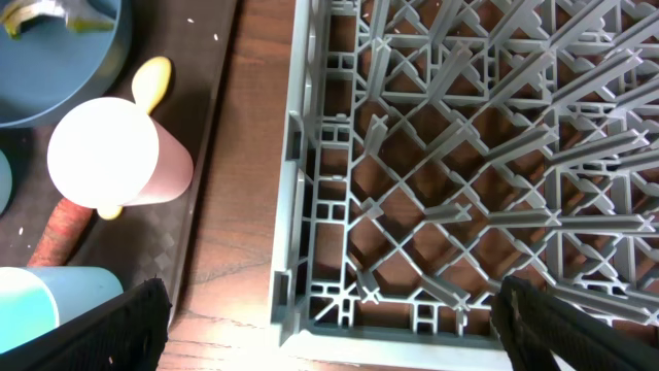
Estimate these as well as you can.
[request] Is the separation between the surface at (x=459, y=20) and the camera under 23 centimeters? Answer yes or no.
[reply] No
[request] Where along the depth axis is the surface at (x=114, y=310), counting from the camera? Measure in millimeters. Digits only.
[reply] 74
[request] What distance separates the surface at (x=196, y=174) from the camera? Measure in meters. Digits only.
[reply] 0.301
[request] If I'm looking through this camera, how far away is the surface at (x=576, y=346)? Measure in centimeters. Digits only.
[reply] 6.7
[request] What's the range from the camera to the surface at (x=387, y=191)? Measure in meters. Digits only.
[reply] 0.276
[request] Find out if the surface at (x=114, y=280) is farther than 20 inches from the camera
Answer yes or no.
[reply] No
